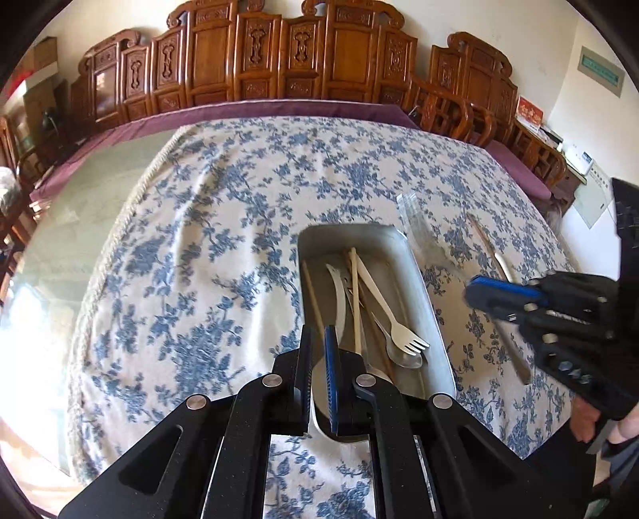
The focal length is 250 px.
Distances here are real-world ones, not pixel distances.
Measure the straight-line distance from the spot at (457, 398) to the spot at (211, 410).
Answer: Somewhere around 10.0 in.
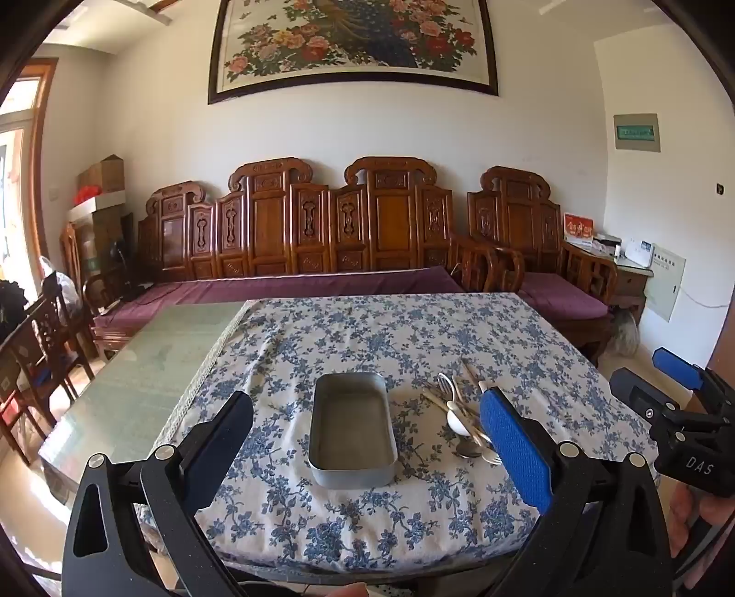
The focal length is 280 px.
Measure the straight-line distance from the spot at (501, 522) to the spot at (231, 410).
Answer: Somewhere around 15.1 in.
